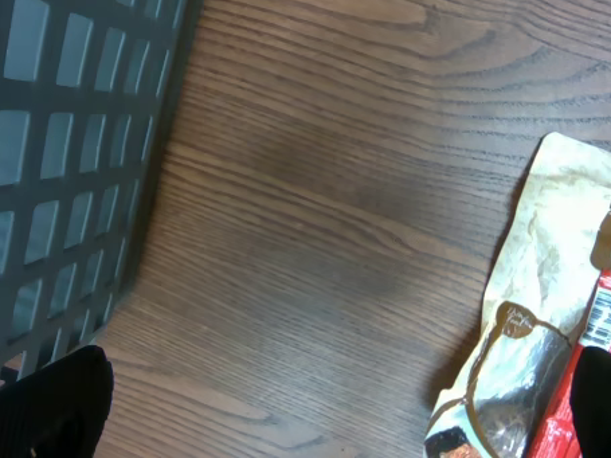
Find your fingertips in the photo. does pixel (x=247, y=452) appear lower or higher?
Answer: lower
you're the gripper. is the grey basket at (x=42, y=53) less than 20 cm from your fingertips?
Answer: yep
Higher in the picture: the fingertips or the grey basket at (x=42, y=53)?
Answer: the grey basket at (x=42, y=53)
